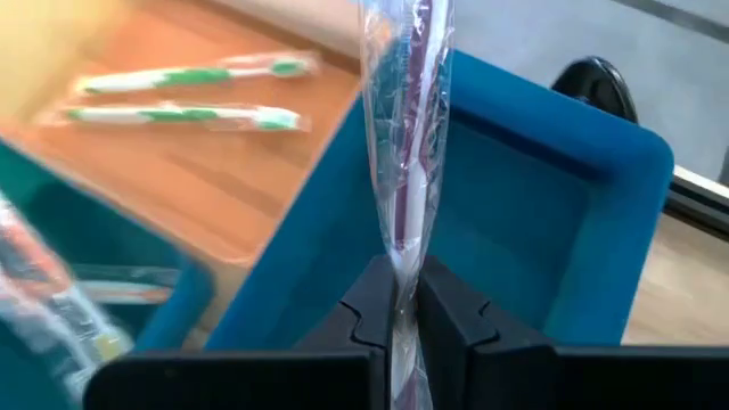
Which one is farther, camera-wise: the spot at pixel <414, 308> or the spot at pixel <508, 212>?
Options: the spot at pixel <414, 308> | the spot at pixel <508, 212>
the spot at pixel <508, 212>
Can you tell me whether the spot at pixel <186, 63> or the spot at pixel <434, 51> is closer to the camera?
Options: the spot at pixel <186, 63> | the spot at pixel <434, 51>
the spot at pixel <434, 51>
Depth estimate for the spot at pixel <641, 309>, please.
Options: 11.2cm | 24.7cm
24.7cm
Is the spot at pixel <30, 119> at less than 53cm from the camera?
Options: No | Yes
Yes
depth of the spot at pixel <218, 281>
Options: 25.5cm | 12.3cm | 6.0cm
25.5cm
